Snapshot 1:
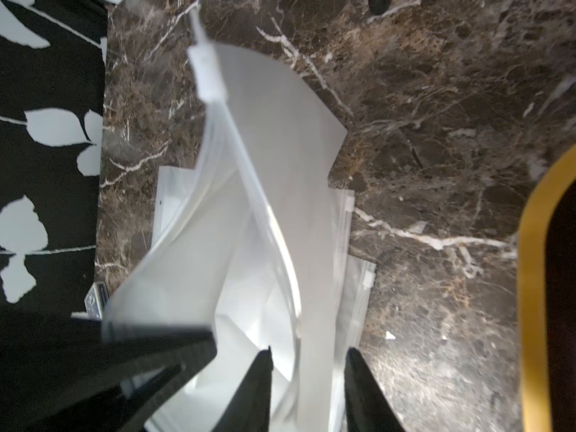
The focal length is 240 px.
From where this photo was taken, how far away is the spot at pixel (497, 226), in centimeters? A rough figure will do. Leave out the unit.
15

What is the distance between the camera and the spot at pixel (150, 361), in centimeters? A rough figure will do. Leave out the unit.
9

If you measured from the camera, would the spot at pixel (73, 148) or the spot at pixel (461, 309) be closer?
spot at pixel (461, 309)

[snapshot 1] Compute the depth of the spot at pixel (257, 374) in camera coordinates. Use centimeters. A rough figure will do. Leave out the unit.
8

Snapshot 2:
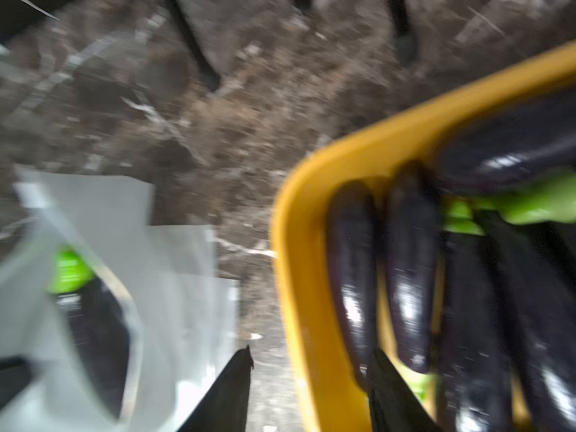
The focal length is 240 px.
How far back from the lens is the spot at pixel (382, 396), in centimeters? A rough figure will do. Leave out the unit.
7

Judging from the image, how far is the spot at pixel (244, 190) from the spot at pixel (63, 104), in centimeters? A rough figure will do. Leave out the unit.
34

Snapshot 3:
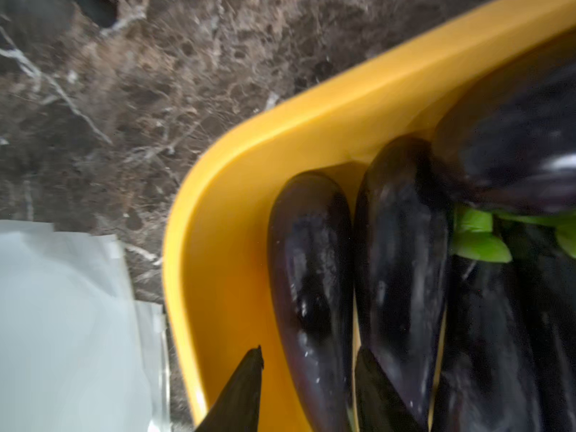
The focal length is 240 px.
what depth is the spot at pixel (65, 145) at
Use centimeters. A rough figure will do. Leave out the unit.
21

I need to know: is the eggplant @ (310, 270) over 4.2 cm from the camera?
Yes

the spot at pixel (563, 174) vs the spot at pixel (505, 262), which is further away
spot at pixel (505, 262)

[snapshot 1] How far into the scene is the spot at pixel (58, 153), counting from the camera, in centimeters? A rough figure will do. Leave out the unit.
54

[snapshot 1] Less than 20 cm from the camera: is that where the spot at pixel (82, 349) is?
Yes

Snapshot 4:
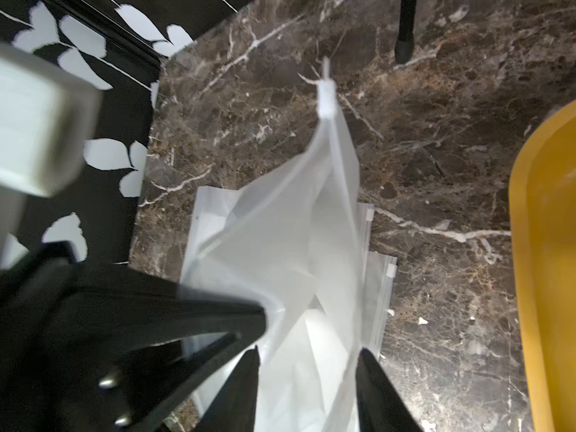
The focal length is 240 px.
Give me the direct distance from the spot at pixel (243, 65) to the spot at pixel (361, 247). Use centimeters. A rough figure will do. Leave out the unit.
36

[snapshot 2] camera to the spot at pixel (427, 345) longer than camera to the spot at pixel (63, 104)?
No

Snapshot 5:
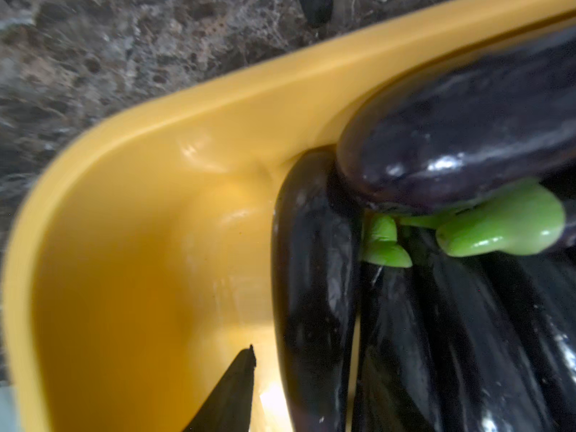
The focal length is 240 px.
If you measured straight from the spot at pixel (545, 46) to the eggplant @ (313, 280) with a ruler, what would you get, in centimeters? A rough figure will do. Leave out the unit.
9

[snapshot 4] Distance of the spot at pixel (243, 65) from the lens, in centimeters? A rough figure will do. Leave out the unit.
43

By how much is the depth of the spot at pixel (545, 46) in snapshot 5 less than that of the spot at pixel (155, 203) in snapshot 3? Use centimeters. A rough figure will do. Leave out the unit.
12

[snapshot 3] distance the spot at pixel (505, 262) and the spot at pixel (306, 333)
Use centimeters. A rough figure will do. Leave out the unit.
8

